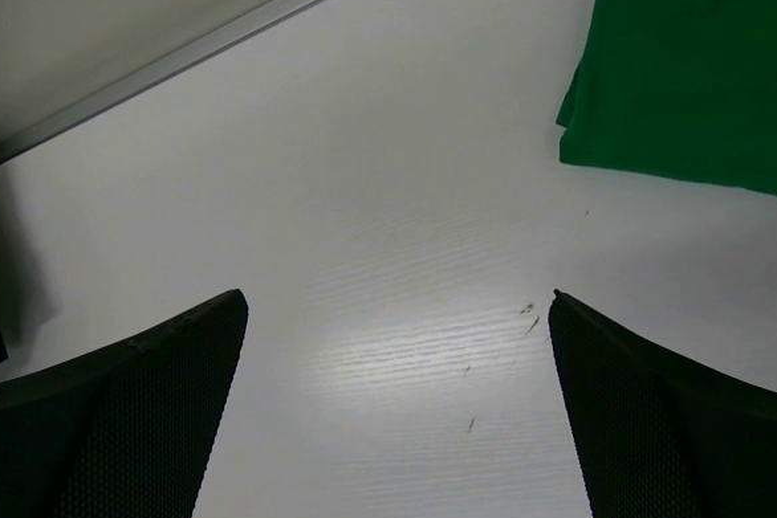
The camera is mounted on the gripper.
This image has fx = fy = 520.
Input: need to line the fingers up with the green shirt located at (710, 43), which way, left or right?
Output: right
Input: From the tips of the fingers, how far forward along the approach axis is the green shirt located at (710, 43) (millimeters)? A rough figure will do. Just the number.
Output: 199
